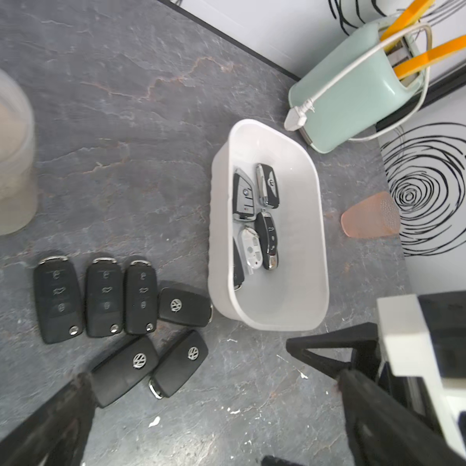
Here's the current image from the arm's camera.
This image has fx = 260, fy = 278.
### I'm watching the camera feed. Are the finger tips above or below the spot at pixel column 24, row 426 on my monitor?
In the image, the finger tips are above the spot at pixel column 24, row 426.

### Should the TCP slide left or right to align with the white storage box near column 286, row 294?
Right, no doubt.

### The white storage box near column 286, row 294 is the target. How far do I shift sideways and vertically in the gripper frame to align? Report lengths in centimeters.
It's 10.4 cm to the right and 16.0 cm down.

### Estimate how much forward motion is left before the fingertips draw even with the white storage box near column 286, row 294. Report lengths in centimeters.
Still 24.6 cm.

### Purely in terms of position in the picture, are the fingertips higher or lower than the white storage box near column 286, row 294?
The fingertips are lower in the picture.

